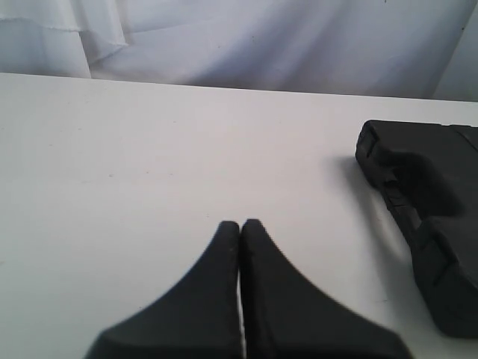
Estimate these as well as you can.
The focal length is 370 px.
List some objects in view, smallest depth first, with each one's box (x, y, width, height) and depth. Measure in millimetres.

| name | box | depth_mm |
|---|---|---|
| black plastic box | [356, 120, 122, 218] | 392 |
| white curtain | [0, 0, 478, 101] | 843 |

